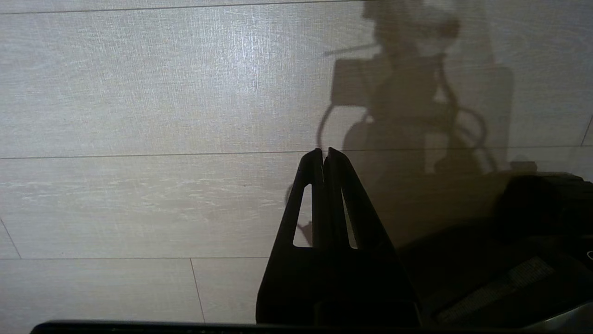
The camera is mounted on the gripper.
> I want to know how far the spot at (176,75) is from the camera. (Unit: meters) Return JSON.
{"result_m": 0.408}
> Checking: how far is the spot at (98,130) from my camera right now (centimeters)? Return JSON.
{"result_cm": 44.2}
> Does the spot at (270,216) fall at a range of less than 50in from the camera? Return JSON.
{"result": true}
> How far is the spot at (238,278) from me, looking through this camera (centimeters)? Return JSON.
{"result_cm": 54.9}
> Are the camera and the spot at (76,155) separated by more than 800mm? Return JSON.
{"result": false}
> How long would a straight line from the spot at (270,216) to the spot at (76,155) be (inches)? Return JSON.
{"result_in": 12.3}
